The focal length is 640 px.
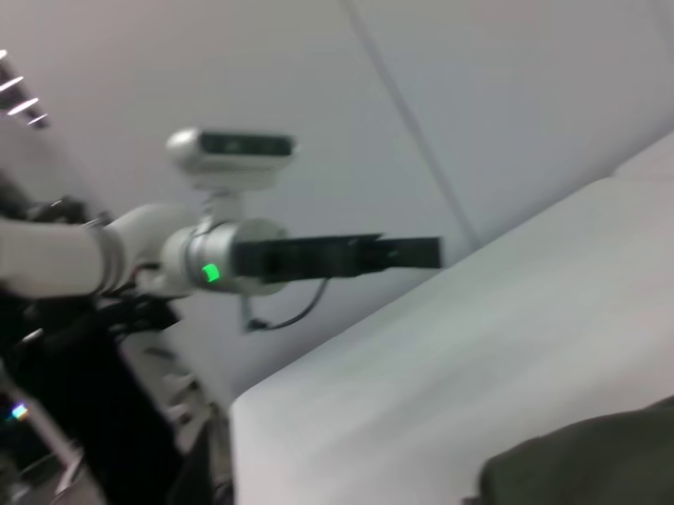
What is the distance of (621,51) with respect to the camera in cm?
89.8

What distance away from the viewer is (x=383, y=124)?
2.856 feet

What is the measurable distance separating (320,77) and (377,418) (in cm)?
46.9

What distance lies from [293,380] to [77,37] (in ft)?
1.643

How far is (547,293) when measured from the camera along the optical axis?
640 millimetres

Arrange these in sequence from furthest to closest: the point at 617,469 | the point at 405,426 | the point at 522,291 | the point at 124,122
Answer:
1. the point at 124,122
2. the point at 522,291
3. the point at 405,426
4. the point at 617,469

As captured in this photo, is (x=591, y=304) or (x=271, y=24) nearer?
(x=591, y=304)

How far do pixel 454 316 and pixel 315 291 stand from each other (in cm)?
24.7

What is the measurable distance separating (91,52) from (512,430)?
66.7 cm

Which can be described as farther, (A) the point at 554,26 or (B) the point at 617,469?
(A) the point at 554,26

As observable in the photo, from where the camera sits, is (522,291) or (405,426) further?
(522,291)

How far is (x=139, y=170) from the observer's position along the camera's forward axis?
0.835m

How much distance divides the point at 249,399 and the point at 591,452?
51.7 centimetres

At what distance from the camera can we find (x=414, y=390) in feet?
1.971

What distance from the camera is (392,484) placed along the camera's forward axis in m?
0.484

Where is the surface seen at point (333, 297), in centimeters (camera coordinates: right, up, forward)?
(-1.4, -5.8, 89.9)

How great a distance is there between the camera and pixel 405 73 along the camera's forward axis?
2.829ft

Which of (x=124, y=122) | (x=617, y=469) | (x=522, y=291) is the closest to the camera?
(x=617, y=469)

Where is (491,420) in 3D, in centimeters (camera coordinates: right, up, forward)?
(11.3, -12.5, 48.9)

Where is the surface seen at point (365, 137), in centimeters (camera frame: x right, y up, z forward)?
(3.1, 16.3, 87.0)

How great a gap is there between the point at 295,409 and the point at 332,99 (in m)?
0.409

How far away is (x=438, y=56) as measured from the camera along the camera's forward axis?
864 millimetres

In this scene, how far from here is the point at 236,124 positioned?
2.763 ft
